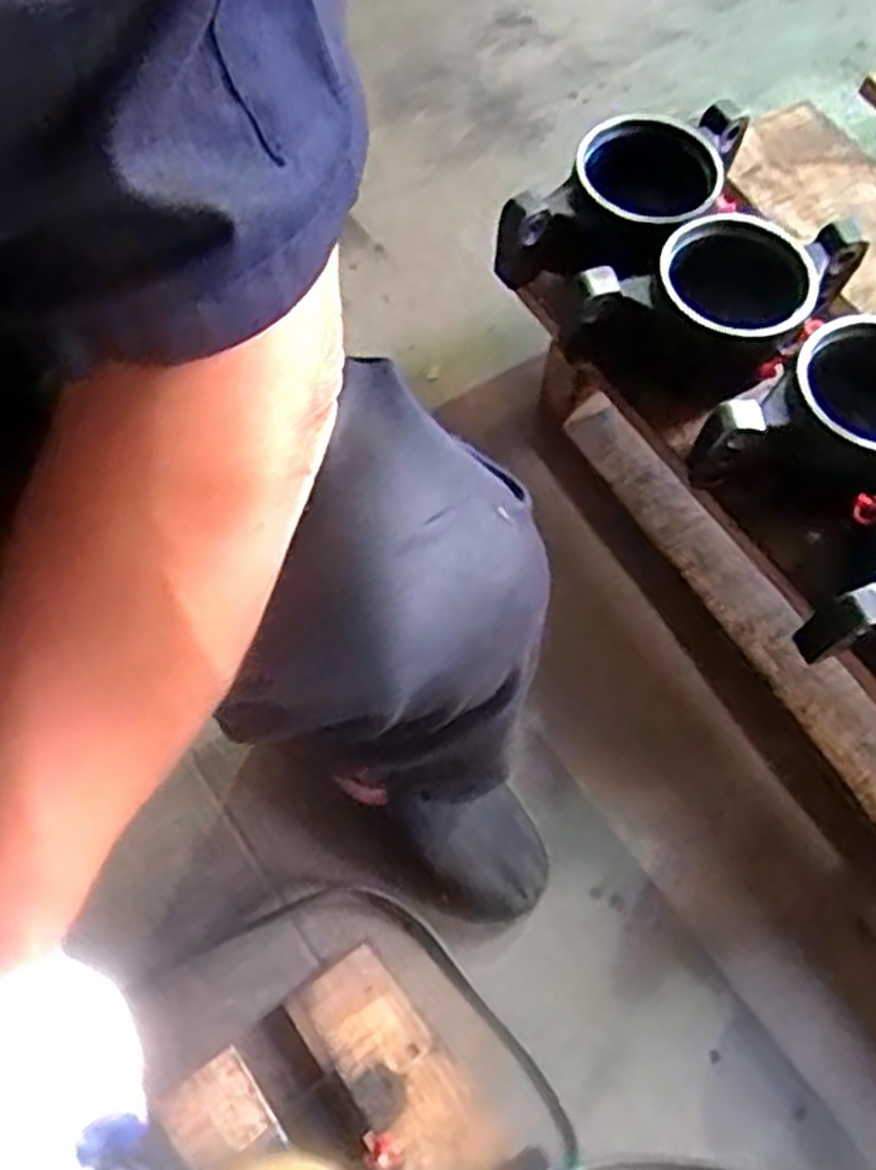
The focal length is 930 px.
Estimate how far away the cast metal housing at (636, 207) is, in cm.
74.3
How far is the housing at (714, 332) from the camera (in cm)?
71.8
